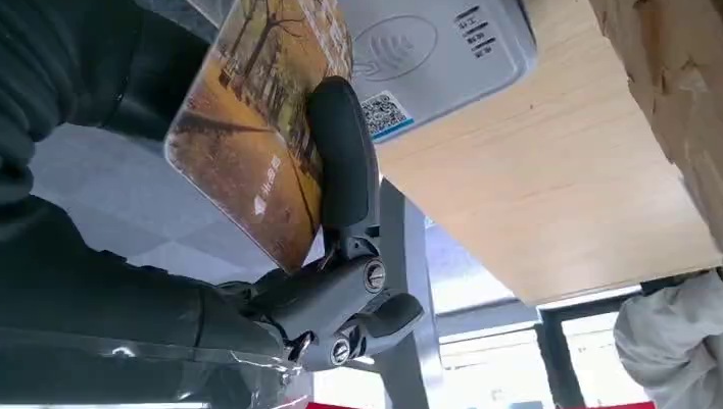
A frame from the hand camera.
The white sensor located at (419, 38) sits 15.6 cm from the camera.
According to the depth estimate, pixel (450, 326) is 330.4 cm from the camera.
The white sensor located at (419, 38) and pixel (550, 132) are 14.0 cm apart.
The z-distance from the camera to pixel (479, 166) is 28.7 cm.
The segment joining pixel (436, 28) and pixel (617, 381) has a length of 357.7 cm.
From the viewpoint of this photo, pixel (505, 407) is 340.1 cm away.
